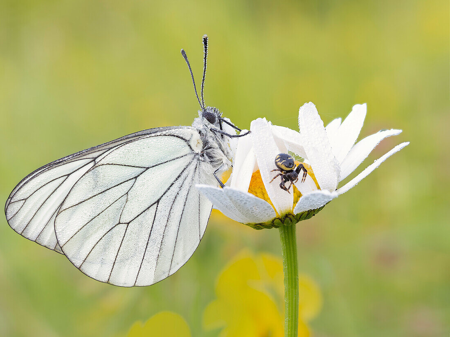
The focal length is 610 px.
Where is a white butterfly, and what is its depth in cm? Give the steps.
Pixel: (127, 198)
Opposite edges: (32, 239), (246, 134)
Size in the image = √((246 - 32)² + (239 - 134)²) = 238 px
Actual size ≈ 4.5 cm
Depth = focal length · actual size / size in the image = 610 · 4.5 / 238 = 11.5 cm
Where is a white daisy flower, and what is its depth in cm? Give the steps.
Pixel: (317, 163)
Opposite edges: (214, 206), (400, 130)
Size in the image = √((400 - 214)² + (206 - 130)²) = 201 px
Actual size ≈ 3.0 cm
Depth = focal length · actual size / size in the image = 610 · 3.0 / 201 = 9.1 cm
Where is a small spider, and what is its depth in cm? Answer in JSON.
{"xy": [288, 170], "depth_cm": 8.8}
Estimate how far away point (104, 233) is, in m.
0.117
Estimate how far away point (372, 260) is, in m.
0.150
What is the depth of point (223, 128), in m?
0.114
